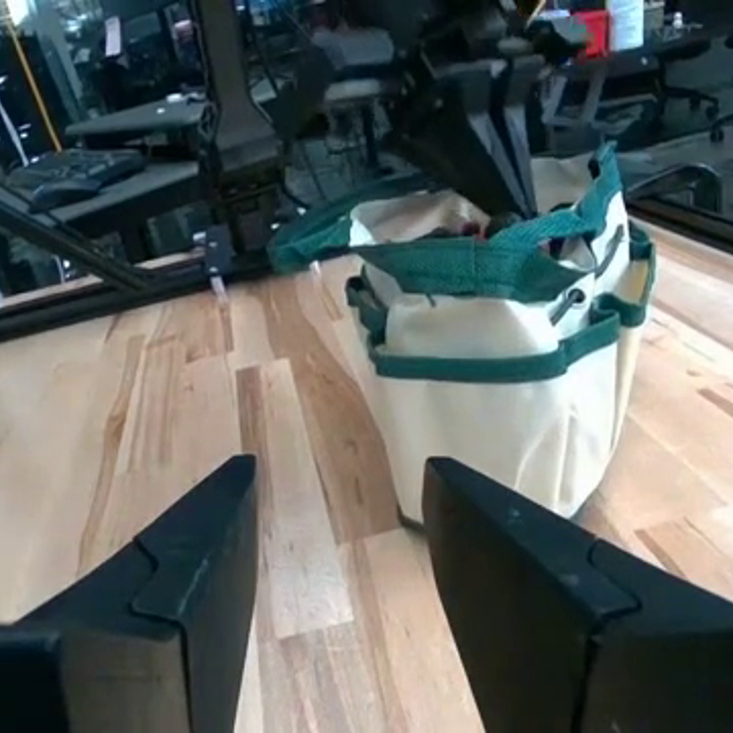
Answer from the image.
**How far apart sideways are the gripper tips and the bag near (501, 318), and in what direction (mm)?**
62 mm right

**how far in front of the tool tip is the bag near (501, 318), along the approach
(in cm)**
11.7 cm

